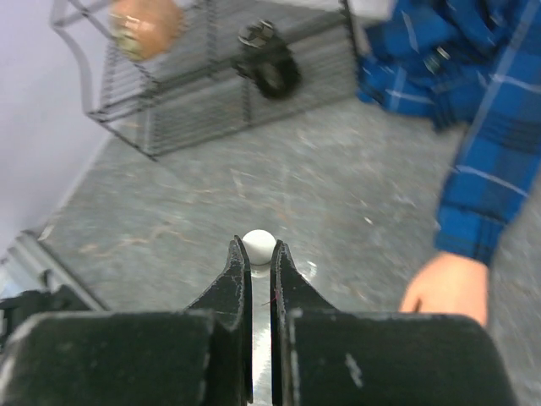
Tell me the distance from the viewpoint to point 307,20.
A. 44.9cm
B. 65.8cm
B
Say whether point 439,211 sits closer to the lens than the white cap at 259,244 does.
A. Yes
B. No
B
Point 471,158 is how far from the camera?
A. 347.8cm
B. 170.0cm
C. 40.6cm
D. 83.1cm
C
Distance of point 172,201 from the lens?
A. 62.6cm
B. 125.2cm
A
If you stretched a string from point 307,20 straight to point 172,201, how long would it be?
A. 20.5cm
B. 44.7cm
B
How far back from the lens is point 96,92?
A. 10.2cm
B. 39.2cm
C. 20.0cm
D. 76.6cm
D
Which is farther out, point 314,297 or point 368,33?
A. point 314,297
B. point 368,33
B
